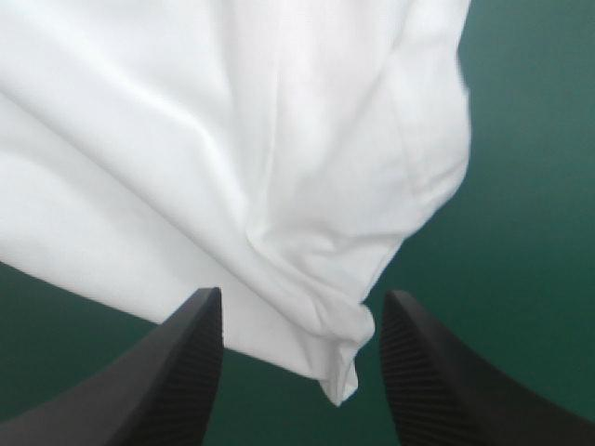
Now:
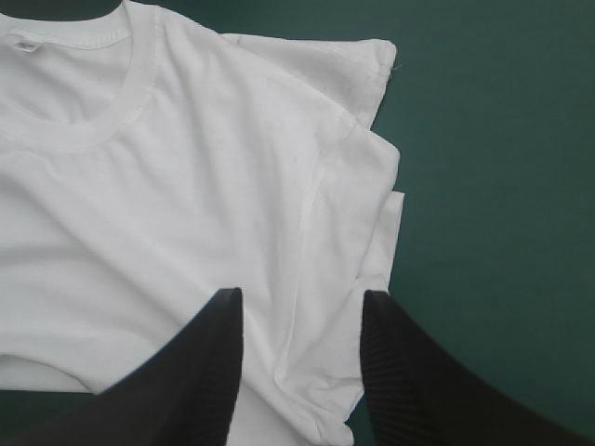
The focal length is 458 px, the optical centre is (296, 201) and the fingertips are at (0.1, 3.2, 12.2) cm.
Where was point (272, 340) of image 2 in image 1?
[241, 171]
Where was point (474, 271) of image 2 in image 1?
out of view
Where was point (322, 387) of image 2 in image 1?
[324, 251]
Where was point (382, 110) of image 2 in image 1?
out of view
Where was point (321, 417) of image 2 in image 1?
[322, 297]
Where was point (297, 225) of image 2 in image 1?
out of view
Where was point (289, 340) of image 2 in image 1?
[269, 171]
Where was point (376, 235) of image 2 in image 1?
out of view
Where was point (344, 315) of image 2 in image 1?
[365, 123]
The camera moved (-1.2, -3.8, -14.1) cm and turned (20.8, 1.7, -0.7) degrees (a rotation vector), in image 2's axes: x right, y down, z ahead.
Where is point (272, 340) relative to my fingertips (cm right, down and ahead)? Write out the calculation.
Match in image 1: (241, 171)
Lens distortion: small
With the camera's turn undone = (241, 171) rotated by (-20.8, -1.7, 0.7) degrees = (224, 341)
Shift in x = 224 - 272 = -48 px
Pixels from centre = 224 - 296 = -72 px
Depth = (focal length * move right - pixels from centre * move ahead) / shift = (458 * (-1.2) - (-72) * (-14.1)) / (-48) = (-549.6 - 1015.2) / (-48) = -1564.8 / (-48) = 32.6 cm
Right of the camera = (x - centre x) * depth / focal length = (272 - 296) * 32.6 / 458 = -1.7 cm
Down from the camera = (y - centre y) * depth / focal length = (340 - 201) * 32.6 / 458 = 9.9 cm
Offset = (right, down, depth) - fingertips = (-1.7, 9.9, 32.6) - (0.1, 3.2, 12.2) = (-1.8, 6.7, 20.4) cm
Would closing now pinch that exact spot? no
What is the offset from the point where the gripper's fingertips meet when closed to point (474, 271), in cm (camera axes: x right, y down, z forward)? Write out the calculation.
Match in image 1: out of view, so can't triangulate
Depth by eye: about 31.4 cm
Right of the camera = (x - centre x) * depth / focal length = (474 - 296) * 31.4 / 458 = 12.2 cm
Down from the camera = (y - centre y) * depth / focal length = (271 - 201) * 31.4 / 458 = 4.8 cm
Offset = (right, down, depth) - fingertips = (12.2, 4.8, 31.4) - (0.1, 3.2, 12.2) = (12.1, 1.6, 19.2) cm
Would closing now pinch that exact spot? no
